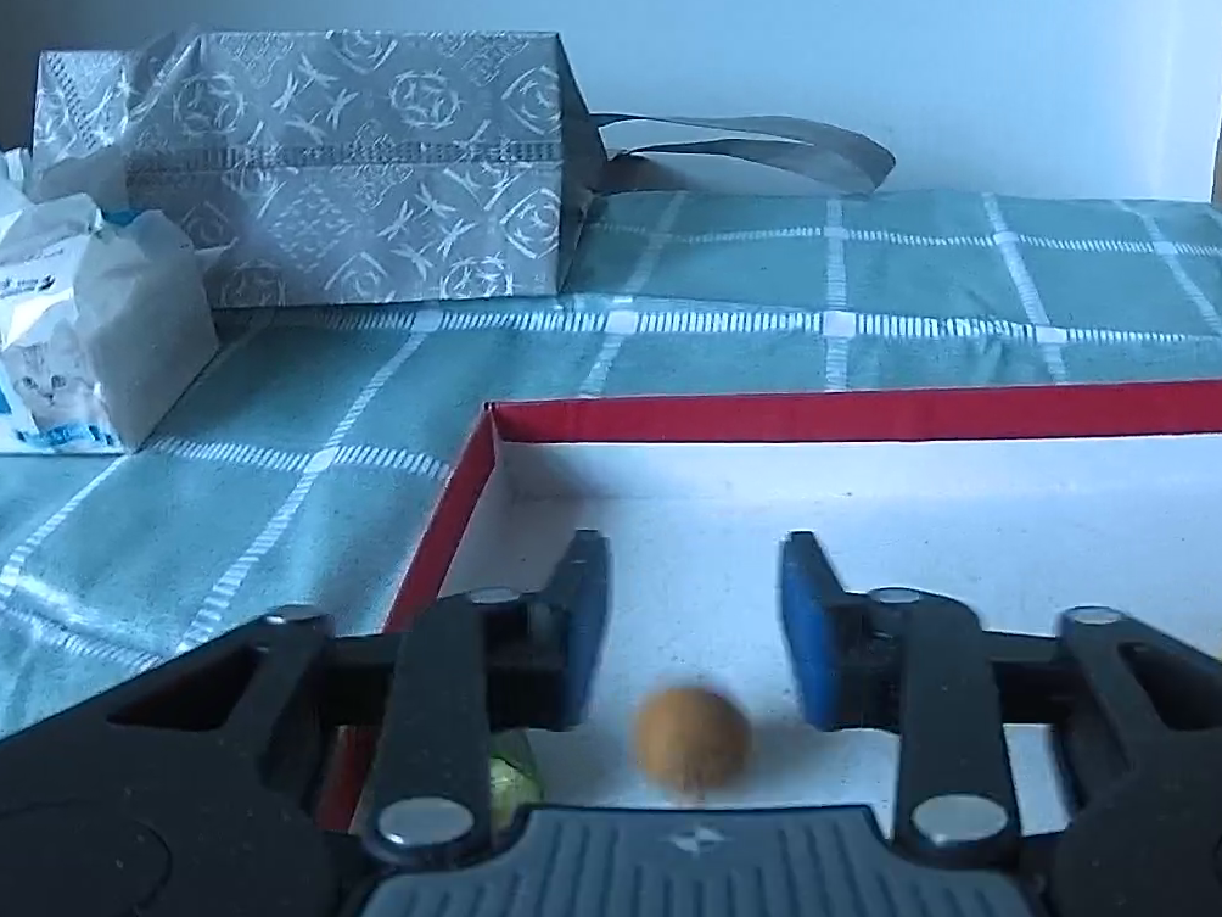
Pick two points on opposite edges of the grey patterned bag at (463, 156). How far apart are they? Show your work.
Real size ≈ 11.4 cm
Opposite edges: (463, 34), (463, 297)
Size in the image = 297 - 34 = 263 px
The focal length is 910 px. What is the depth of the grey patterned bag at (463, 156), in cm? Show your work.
Depth = focal length × real size / size in the image = 910 × 11.4 / 263 = 39.4 cm
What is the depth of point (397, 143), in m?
0.396
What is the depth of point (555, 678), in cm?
9.6
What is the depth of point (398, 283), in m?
0.392
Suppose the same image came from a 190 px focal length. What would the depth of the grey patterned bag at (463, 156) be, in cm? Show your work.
Depth = focal length × real size / size in the image = 190 × 11.4 / 263 = 8.2 cm
